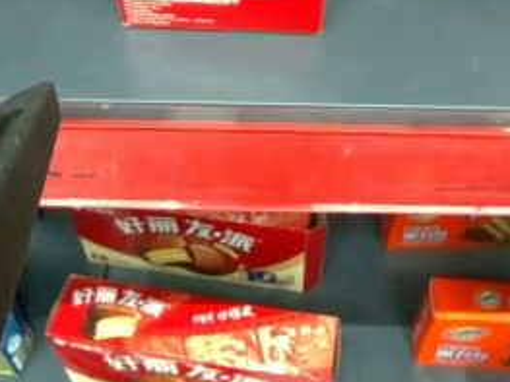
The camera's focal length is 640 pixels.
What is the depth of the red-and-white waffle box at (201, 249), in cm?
70.9
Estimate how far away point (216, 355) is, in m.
0.540
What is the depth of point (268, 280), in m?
0.680
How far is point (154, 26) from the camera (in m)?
0.332
